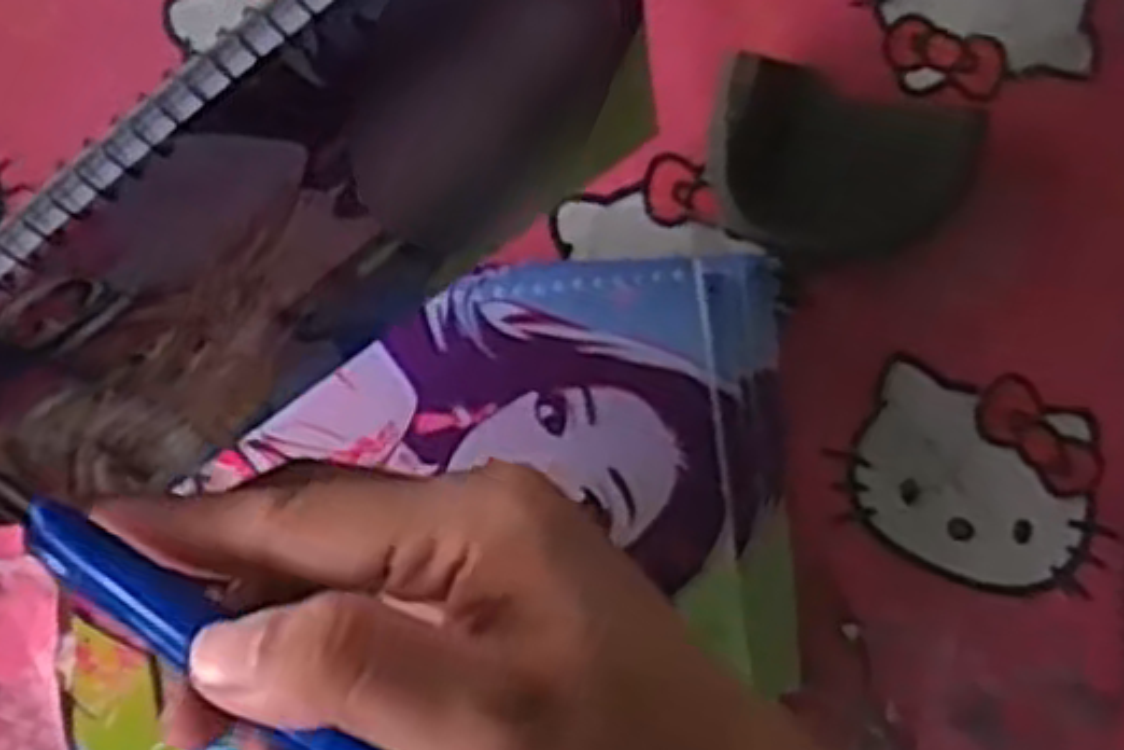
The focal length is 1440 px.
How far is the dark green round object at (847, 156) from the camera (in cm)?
49.4
